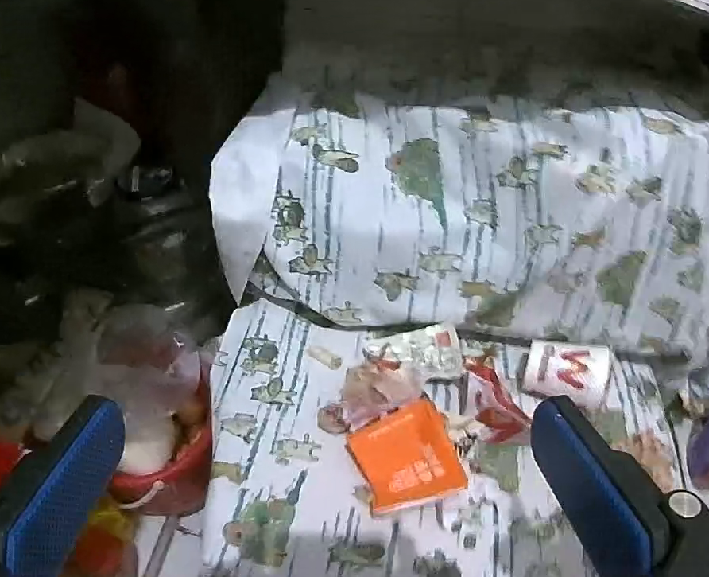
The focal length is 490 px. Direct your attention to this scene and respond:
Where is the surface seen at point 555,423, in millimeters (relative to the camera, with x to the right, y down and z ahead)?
(45, 30, 101)

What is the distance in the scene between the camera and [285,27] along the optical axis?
729mm

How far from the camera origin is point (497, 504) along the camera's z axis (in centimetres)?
46.5

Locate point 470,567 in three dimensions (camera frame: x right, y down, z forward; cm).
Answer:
(11.5, 27.2, 41.2)

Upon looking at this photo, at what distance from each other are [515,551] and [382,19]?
756mm

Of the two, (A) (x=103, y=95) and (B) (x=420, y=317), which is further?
(A) (x=103, y=95)

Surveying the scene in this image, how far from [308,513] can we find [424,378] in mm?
213

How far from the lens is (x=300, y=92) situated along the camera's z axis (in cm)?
59.7

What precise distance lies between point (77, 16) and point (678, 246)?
95.2 cm

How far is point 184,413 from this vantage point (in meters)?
0.61

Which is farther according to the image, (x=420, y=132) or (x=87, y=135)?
(x=87, y=135)

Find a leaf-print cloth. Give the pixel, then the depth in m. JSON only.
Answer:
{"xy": [330, 525], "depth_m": 0.442}

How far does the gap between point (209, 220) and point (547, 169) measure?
15.16 inches

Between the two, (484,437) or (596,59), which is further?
(596,59)

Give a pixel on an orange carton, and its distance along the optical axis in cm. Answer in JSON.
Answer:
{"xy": [408, 455], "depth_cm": 46.0}

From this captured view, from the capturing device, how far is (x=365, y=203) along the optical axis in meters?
0.55

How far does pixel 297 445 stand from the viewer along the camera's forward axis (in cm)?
50.8

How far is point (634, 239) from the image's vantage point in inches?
19.09

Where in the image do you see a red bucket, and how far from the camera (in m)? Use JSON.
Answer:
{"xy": [163, 461], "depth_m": 0.567}

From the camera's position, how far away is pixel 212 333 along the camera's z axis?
73.4 cm
